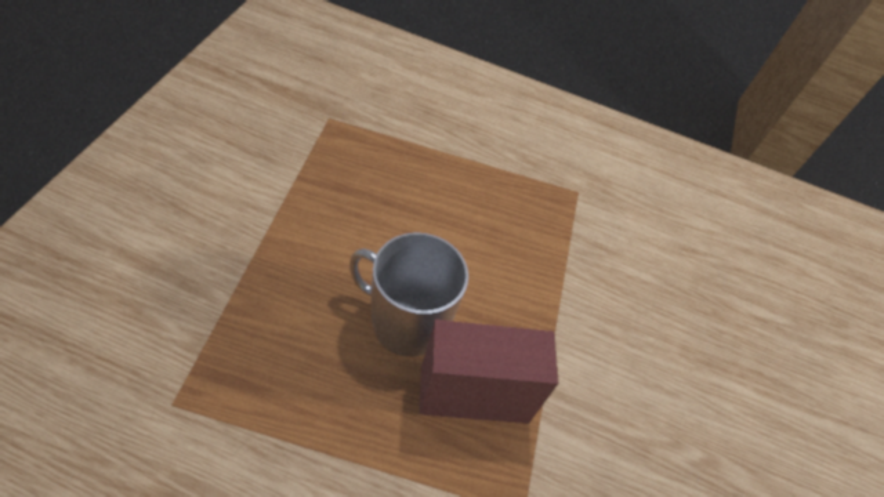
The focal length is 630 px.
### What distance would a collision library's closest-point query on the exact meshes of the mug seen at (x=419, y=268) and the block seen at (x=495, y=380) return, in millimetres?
5

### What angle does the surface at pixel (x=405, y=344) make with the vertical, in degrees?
5

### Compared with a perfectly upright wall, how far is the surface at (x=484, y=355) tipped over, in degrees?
90

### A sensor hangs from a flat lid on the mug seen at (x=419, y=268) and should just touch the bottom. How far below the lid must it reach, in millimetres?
105

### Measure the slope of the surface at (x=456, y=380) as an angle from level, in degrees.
88

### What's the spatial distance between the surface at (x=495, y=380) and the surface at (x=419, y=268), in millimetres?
169

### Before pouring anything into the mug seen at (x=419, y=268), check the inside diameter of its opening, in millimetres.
89

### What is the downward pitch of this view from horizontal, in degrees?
54

